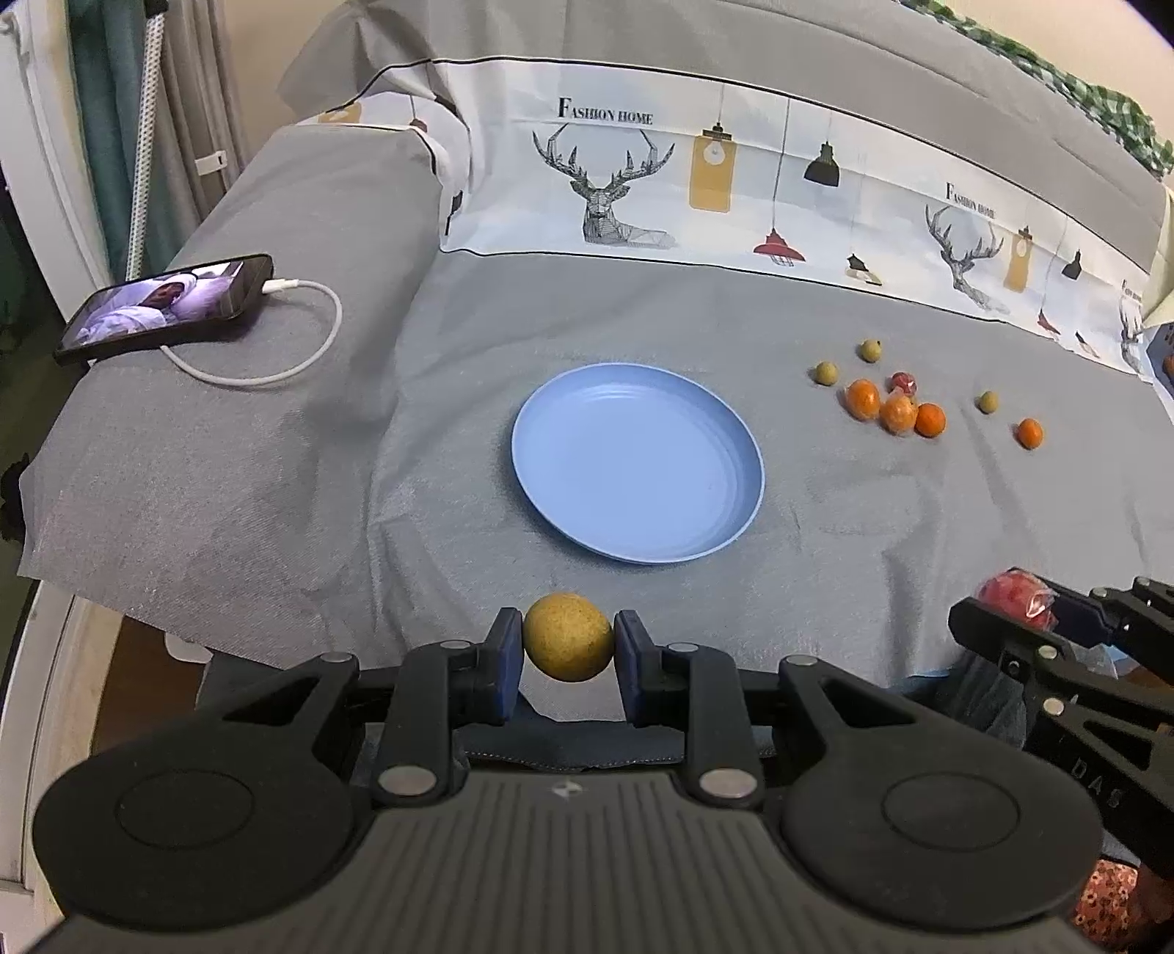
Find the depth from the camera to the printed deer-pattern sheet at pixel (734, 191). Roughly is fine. 67 cm
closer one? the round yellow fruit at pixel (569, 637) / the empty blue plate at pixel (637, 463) the round yellow fruit
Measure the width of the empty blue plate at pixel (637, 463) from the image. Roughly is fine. 20 cm
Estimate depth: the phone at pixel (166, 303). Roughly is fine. 26 cm
